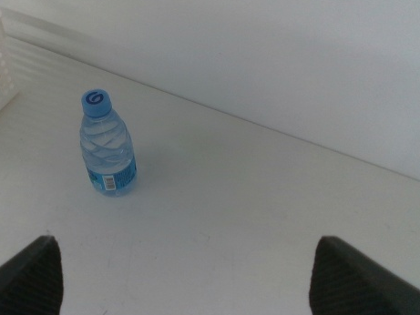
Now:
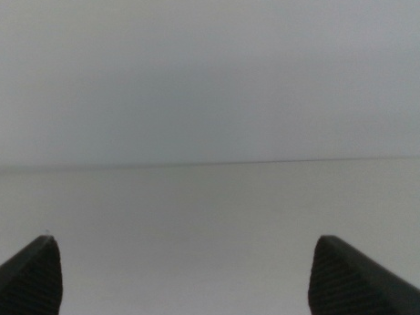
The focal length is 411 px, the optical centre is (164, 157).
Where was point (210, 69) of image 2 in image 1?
[395, 62]
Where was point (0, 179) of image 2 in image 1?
[116, 82]
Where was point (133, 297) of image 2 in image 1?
[221, 252]
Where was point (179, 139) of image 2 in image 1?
[315, 115]
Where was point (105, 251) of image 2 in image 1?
[203, 197]
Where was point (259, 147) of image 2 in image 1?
[395, 155]
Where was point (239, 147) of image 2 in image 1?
[374, 147]
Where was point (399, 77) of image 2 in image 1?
out of view
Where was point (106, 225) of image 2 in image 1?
[209, 170]
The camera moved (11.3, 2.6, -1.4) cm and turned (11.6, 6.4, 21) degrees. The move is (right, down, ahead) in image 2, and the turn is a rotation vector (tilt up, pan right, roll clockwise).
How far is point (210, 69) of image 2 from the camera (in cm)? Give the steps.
In image 1: (395, 62)
Lens distortion: small
With the camera's turn undone = (395, 62) rotated by (-11.6, -6.4, -21) degrees = (301, 86)
Shift in x = 301 - 210 = 91 px
Pixels from centre = 301 - 164 = 137 px
Depth = (focal length * move right - pixels from centre * move ahead) / shift = (411 * 11.3 - 137 * (-1.4)) / 91 = (4644.3 - (-191.8)) / 91 = 4836.1 / 91 = 53.1 cm
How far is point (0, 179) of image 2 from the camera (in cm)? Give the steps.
In image 1: (116, 82)
Lens distortion: small
With the camera's turn undone = (116, 82) rotated by (-11.6, -6.4, -21) degrees = (61, 194)
Shift in x = 61 - 0 = 61 px
Pixels from centre = 61 - 164 = -103 px
Depth = (focal length * move right - pixels from centre * move ahead) / shift = (411 * 11.3 - (-103) * (-1.4)) / 61 = (4644.3 - 144.2) / 61 = 4500.1 / 61 = 73.8 cm
